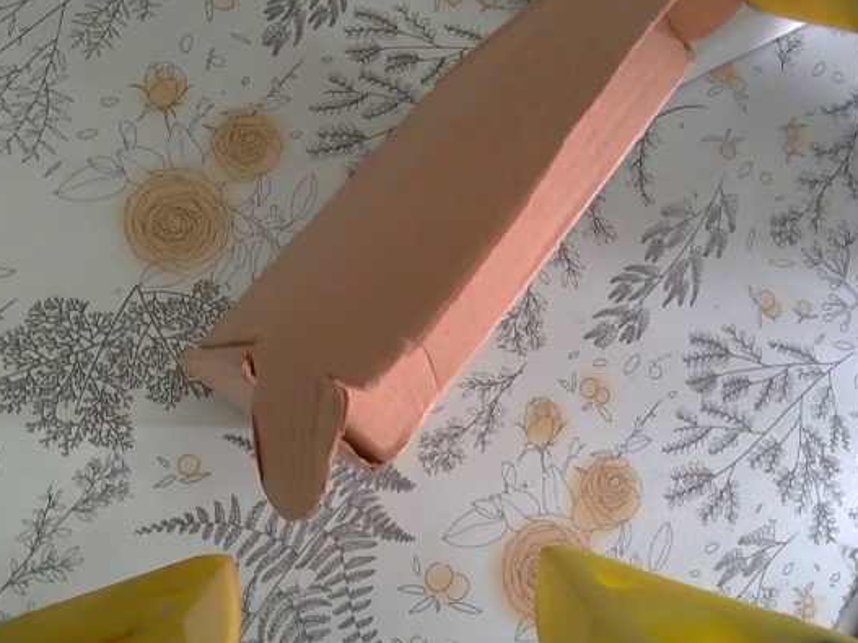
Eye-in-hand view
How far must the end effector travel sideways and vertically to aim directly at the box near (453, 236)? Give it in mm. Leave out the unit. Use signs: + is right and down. 12, -39
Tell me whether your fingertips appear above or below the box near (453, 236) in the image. below
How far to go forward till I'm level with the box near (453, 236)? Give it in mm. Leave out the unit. 46
